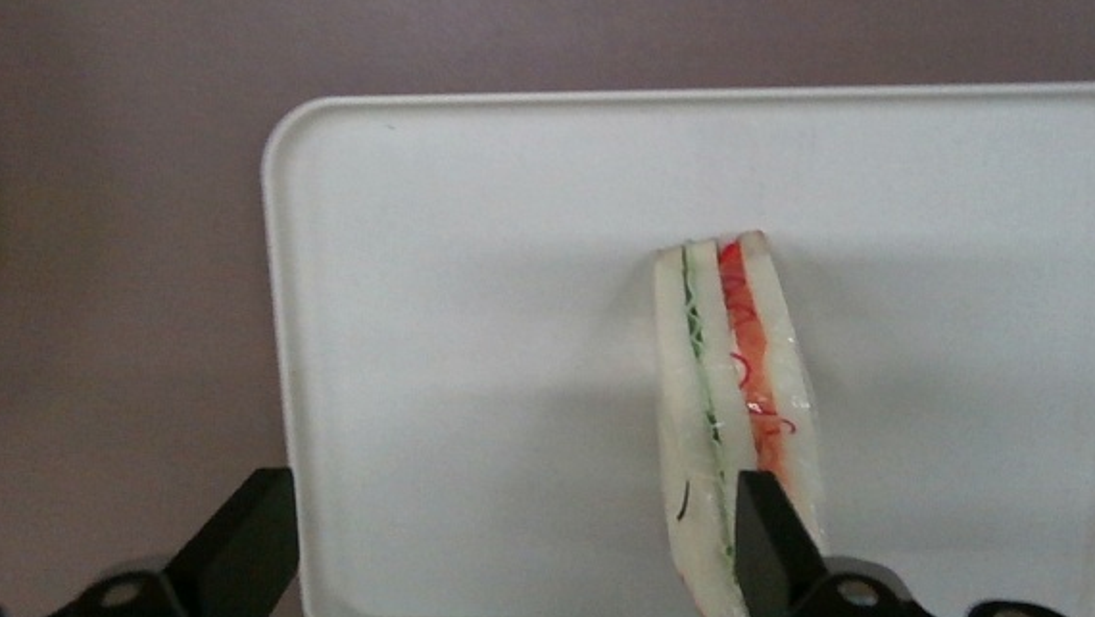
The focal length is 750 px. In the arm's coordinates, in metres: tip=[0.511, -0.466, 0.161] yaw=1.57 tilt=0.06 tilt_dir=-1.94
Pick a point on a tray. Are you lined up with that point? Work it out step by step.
Tray: at (458, 310)
Spot straight below the gripper: (567, 306)
Offset right in the picture: about -0.048 m
Offset up in the picture: about -0.002 m
Picture right, in the arm's axes = (cos(yaw), sin(yaw)) = (cos(1.57), sin(1.57)) = (0.001, 1.000)
Picture up, in the arm's axes = (-sin(yaw), cos(yaw)) = (-1.000, 0.001)
Move = offset right * picture right + offset up * picture up = -0.048 * (0.001, 1.000) + (-0.002) * (-1.000, 0.001) = (0.002, -0.048) m
Target = tip + move = (0.511, -0.466) + (0.002, -0.048) = (0.513, -0.514) m
Length of the move = sqrt(0.002^2 + (-0.048)^2) = 0.048 m
Lined up (within 0.02 m)? 0.048 >= 0.02, so no
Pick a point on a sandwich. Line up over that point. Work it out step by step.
Sandwich: at (736, 385)
Spot straight below the gripper: (567, 306)
Offset right in the picture: about 0.060 m
Offset up in the picture: about -0.008 m
Picture right, in the arm's axes = (cos(yaw), sin(yaw)) = (cos(1.57), sin(1.57)) = (0.001, 1.000)
Picture up, in the arm's axes = (-sin(yaw), cos(yaw)) = (-1.000, 0.001)
Move = offset right * picture right + offset up * picture up = 0.060 * (0.001, 1.000) + (-0.008) * (-1.000, 0.001) = (0.008, 0.060) m
Target = tip + move = (0.511, -0.466) + (0.008, 0.060) = (0.519, -0.406) m
Length of the move = sqrt(0.008^2 + 0.060^2) = 0.061 m
Lined up already (within 0.02 m)? 0.061 >= 0.02, so no
